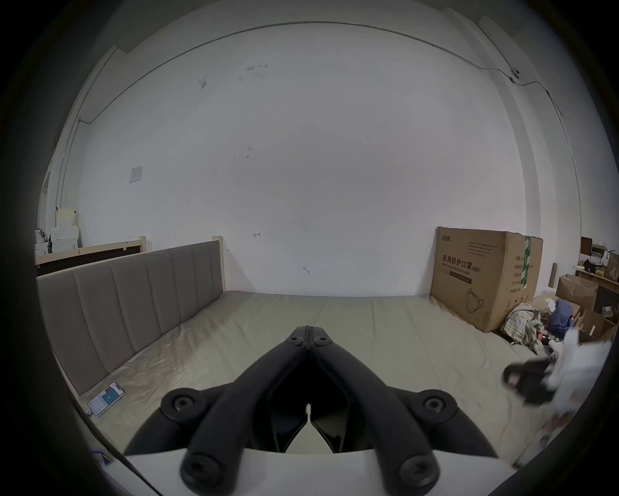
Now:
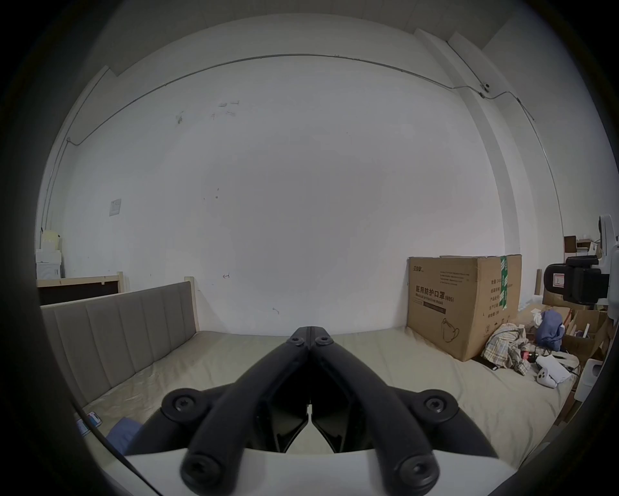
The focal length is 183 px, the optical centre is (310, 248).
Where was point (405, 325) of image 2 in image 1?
[429, 294]
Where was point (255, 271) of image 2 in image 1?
[287, 229]
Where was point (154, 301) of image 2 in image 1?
[184, 259]
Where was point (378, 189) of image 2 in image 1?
[411, 156]
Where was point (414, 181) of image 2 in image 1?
[446, 153]
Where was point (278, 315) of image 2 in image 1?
[308, 274]
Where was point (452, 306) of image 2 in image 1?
[478, 277]
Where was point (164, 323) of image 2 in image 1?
[193, 282]
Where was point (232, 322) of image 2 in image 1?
[261, 281]
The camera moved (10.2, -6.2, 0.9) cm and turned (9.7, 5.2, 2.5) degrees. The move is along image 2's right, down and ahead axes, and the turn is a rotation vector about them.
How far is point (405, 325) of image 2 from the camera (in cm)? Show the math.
Same point in image 1: (429, 294)
Lens distortion: too large to triangulate
Depth ≈ 114.5 cm
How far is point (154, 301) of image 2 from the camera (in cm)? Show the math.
Same point in image 1: (184, 259)
Lens distortion: too large to triangulate
Depth ≈ 68.5 cm
